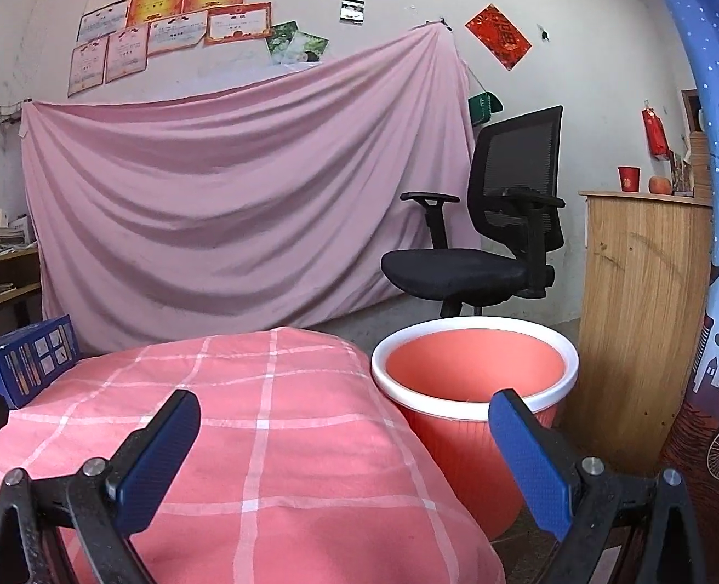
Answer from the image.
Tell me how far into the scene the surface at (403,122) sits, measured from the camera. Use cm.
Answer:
120.9 centimeters
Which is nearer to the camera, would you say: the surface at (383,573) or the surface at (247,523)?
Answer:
the surface at (383,573)
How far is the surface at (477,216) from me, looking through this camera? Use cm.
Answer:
119.2 centimeters
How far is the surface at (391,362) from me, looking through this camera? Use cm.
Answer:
45.7 centimeters
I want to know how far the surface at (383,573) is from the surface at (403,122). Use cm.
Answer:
136.4 centimeters
